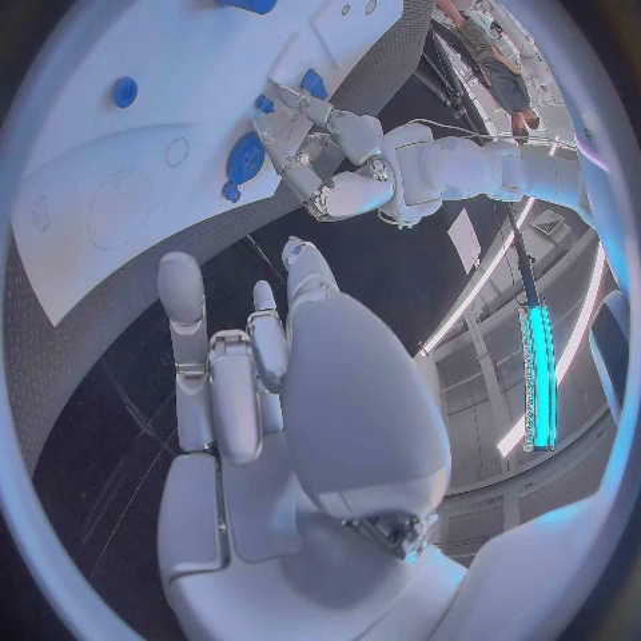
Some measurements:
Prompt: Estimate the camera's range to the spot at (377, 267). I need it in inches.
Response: around 41.9 in

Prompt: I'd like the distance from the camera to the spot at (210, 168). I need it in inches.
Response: around 6.0 in

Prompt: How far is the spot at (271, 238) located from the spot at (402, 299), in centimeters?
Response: around 88.1 cm

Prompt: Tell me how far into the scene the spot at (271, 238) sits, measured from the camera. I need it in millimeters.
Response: around 1027 mm

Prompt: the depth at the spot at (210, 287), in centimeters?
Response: around 72.2 cm

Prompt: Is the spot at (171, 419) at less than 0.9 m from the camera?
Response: yes

